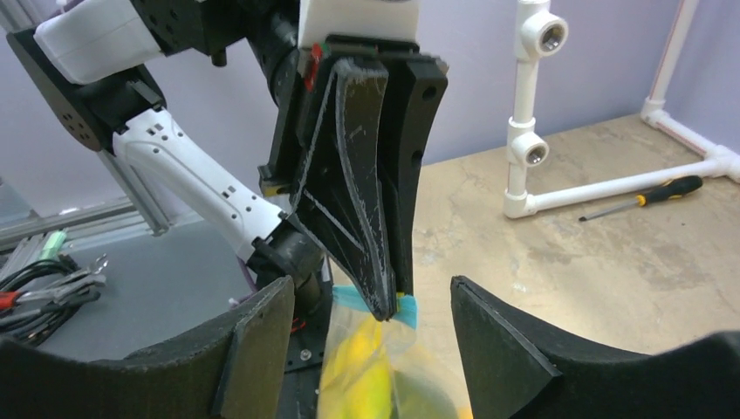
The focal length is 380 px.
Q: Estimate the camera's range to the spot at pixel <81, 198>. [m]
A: That's 0.811 metres.
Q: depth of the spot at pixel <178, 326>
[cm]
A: About 54.1 centimetres from the camera.
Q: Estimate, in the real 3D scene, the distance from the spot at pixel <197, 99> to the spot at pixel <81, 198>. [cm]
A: Close to 42.6 centimetres.
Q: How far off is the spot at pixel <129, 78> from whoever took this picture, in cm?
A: 40.5 centimetres, roughly.
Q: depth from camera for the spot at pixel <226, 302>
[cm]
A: Looks like 56.0 centimetres.
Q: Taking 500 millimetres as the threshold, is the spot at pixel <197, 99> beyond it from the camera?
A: yes
